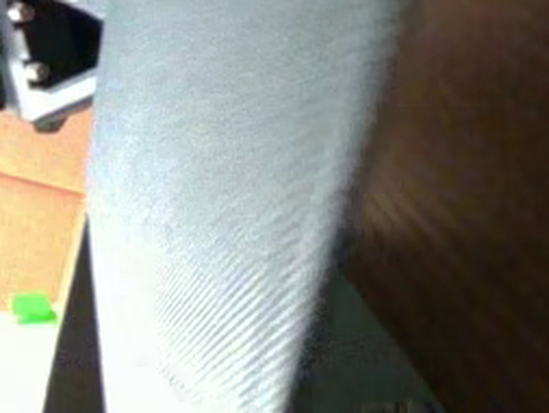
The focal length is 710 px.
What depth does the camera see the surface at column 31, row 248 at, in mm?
The camera is 1084 millimeters from the surface at column 31, row 248.
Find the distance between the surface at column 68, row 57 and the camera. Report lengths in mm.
Approximately 268 millimeters.
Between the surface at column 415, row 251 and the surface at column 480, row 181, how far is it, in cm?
About 3.4 centimeters, straight-line.
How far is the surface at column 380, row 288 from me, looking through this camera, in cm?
The camera is 21.5 centimeters from the surface at column 380, row 288.
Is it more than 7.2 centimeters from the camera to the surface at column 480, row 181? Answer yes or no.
yes
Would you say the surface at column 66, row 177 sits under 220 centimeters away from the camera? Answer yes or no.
yes
